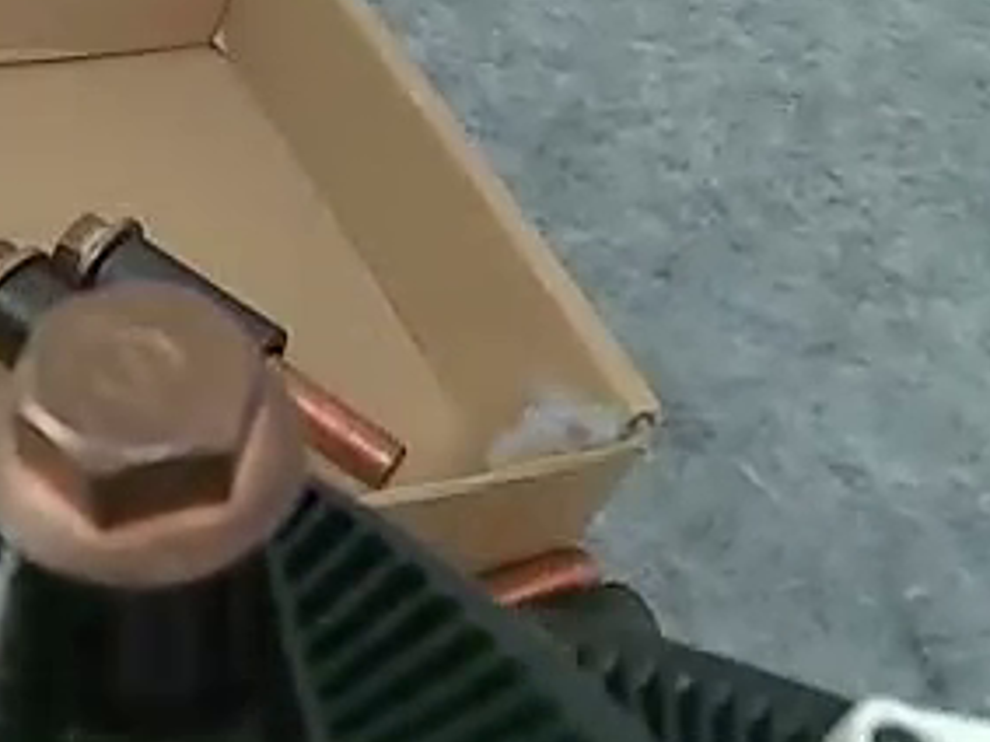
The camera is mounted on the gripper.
Q1. closer to camera: the box or the copper bolt @ (145, 453)?
A1. copper bolt

Q2. width of the copper bolt @ (145, 453) (mm)? Leave out the unit.
A2. 19

